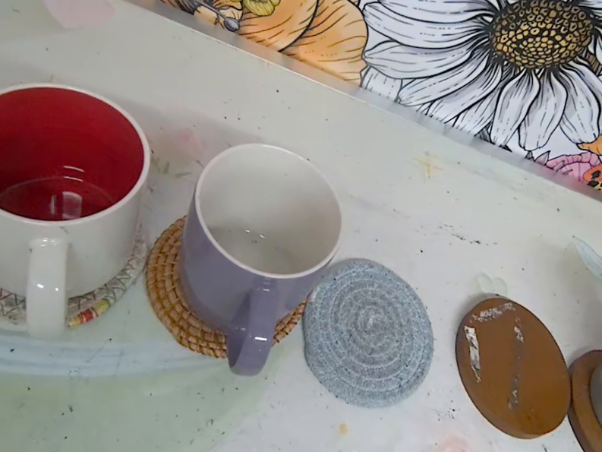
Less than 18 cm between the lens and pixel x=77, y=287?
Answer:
No.
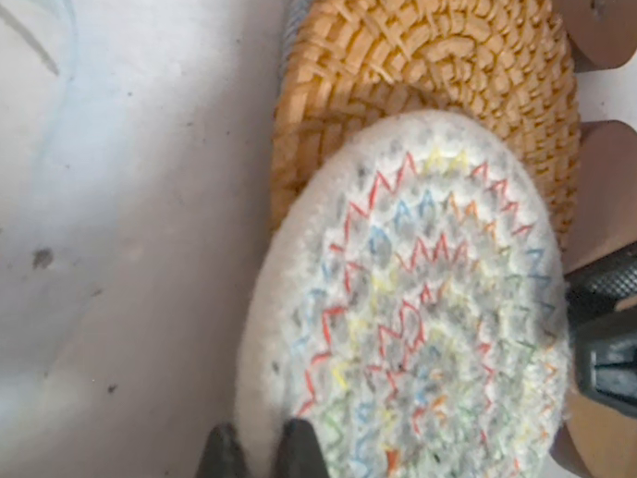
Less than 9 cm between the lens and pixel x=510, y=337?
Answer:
No.
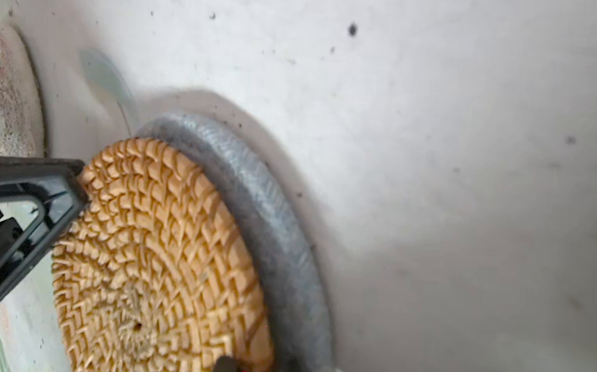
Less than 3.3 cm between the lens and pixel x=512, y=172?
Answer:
No.
